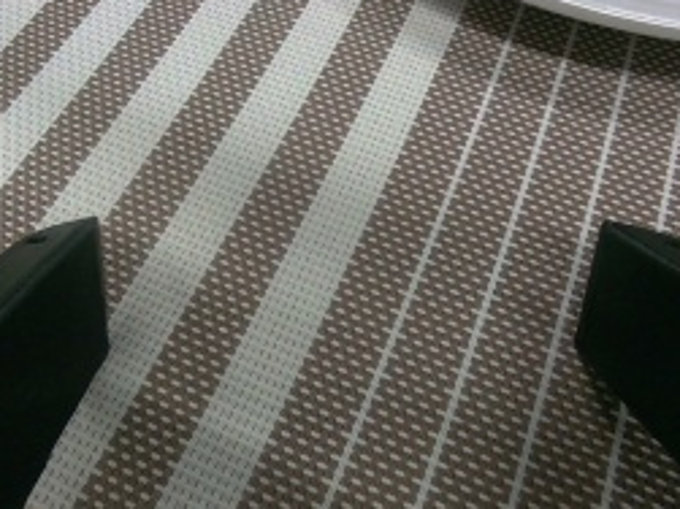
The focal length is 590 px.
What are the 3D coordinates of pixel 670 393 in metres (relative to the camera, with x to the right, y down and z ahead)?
(0.040, 0.017, 0.077)

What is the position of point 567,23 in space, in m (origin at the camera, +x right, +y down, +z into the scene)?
(0.052, -0.054, 0.138)

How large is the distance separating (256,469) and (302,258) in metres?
0.037

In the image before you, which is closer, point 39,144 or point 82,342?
point 82,342

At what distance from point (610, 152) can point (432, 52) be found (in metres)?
0.043

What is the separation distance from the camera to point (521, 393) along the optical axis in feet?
0.332

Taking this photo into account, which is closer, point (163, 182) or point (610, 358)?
point (610, 358)

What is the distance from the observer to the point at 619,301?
8.4 cm

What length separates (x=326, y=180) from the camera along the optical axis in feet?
0.380

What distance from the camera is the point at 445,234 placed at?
0.370ft

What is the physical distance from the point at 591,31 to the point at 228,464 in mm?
121

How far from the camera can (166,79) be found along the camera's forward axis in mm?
124

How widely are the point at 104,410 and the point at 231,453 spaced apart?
0.022 metres

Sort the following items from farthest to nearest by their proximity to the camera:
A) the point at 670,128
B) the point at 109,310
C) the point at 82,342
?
the point at 670,128, the point at 109,310, the point at 82,342

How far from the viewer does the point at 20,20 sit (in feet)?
0.421

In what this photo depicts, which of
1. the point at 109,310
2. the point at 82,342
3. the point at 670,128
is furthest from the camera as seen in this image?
the point at 670,128

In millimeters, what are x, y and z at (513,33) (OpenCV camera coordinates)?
(39, -50, 136)

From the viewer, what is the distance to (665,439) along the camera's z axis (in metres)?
0.078

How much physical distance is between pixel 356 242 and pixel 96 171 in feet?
0.175

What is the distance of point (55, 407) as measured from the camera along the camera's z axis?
0.238ft

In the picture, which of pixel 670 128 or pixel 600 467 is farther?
pixel 670 128

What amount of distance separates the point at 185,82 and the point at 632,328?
0.314 feet

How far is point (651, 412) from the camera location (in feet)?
0.263
